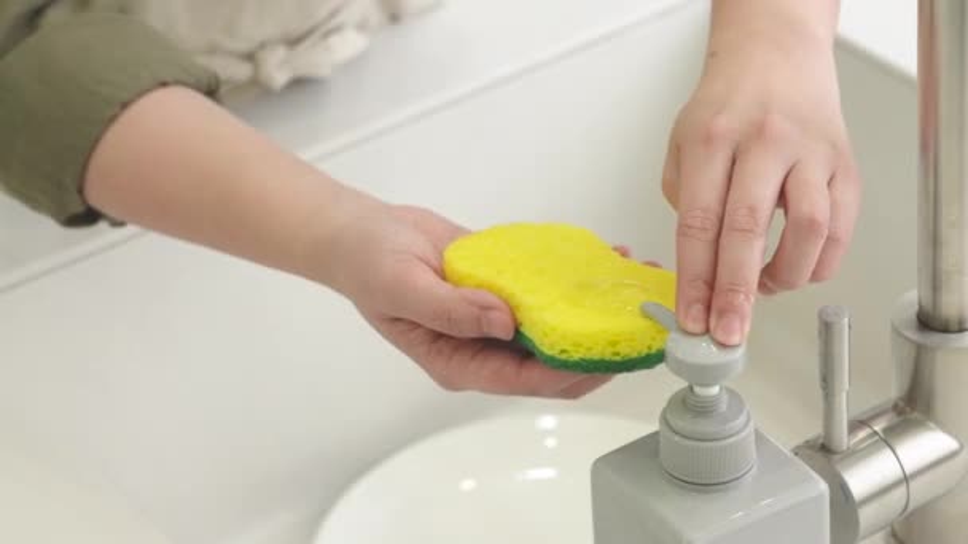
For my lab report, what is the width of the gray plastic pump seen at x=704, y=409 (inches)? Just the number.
1.3

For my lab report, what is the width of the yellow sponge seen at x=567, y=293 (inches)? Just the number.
2.4

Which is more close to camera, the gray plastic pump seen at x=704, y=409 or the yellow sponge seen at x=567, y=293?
gray plastic pump

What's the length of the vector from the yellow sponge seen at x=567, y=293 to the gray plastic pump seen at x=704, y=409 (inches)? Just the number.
6.4

